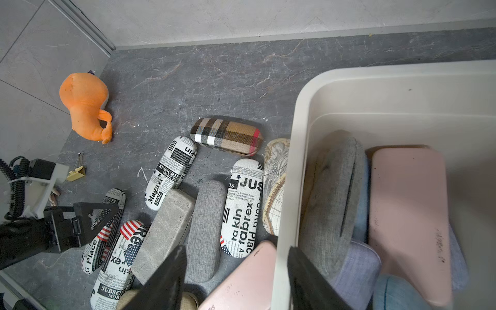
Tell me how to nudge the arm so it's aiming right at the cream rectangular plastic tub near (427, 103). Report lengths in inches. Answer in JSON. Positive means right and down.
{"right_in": 7.4, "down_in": -2.1}
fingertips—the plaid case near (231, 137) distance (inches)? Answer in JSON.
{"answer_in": 10.4}
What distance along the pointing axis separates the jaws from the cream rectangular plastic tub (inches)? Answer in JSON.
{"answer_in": 4.5}
